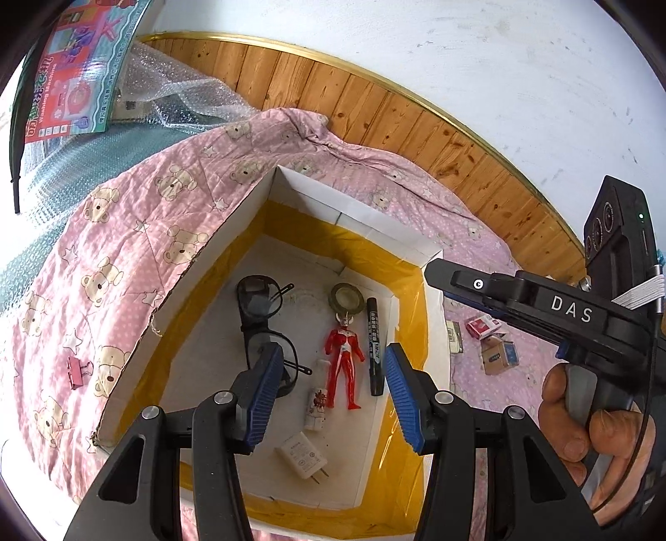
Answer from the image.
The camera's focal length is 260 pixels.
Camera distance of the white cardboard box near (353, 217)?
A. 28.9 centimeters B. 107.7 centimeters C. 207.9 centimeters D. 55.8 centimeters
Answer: A
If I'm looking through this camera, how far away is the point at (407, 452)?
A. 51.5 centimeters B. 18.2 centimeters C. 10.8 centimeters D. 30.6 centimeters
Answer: B
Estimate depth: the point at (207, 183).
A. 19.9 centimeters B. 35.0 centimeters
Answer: B
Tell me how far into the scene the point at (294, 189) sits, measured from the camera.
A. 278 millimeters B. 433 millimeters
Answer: A
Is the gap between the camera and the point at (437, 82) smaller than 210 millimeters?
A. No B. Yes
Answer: A
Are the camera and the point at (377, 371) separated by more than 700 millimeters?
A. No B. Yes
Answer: A
